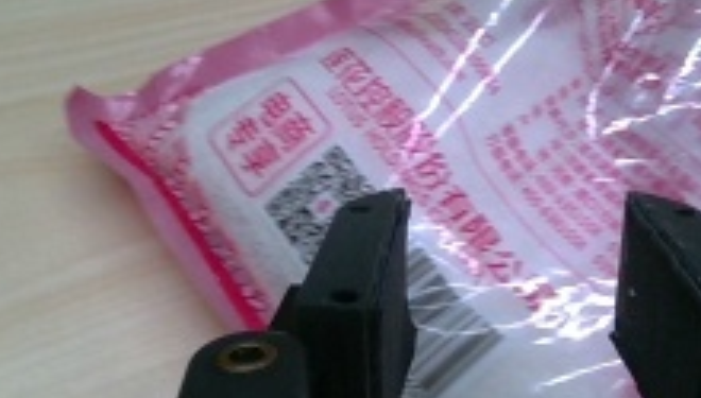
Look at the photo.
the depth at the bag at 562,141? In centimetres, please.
~16.6 centimetres.
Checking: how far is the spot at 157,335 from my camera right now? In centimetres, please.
~17.0 centimetres.
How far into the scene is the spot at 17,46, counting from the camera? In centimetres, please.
~23.0 centimetres.
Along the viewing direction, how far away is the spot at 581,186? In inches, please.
~6.3 inches.
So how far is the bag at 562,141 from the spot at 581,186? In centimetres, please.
~1.3 centimetres.
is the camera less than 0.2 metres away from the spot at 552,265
Yes.
